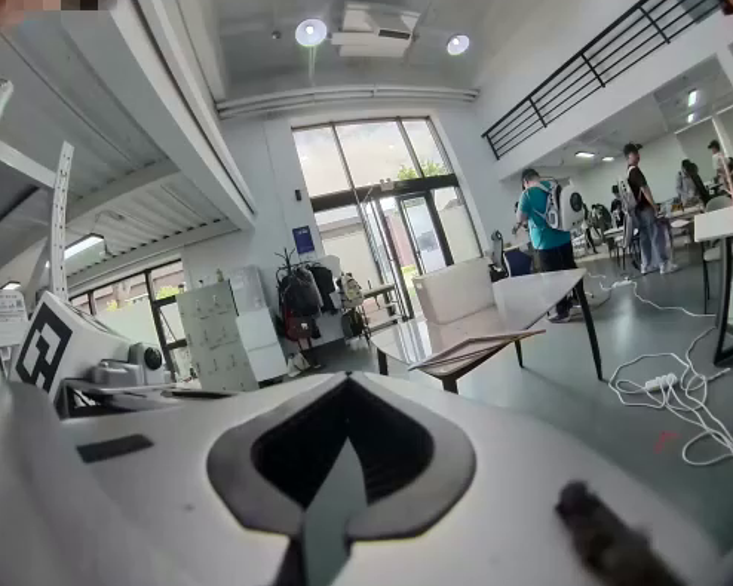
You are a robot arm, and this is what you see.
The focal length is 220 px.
Q1. How far are pixel (396, 147) and pixel (186, 196) from each other, in metres? Answer in JSON.
A1. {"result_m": 4.28}

Q2. I'm wondering how far the container located at (477, 290) is from pixel (508, 206). Give it in metres. Answer in JSON.
A2. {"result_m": 5.06}

